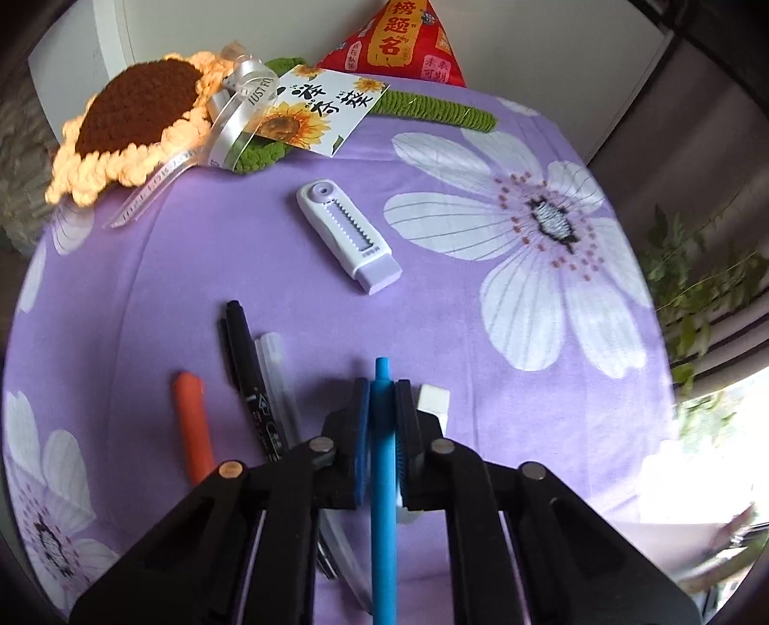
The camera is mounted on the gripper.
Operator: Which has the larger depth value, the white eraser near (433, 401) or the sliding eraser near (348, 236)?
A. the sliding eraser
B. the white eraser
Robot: A
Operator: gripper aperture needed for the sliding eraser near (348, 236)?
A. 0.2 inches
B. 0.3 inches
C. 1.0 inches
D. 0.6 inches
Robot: C
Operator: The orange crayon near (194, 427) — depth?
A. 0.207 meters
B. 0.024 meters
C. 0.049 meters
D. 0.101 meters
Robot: D
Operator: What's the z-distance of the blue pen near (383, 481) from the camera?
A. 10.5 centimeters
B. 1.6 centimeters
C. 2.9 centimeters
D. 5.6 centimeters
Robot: A
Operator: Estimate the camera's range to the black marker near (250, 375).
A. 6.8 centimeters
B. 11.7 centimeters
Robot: B
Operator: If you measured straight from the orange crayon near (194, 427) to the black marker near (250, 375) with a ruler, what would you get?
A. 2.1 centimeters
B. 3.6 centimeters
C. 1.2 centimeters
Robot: B
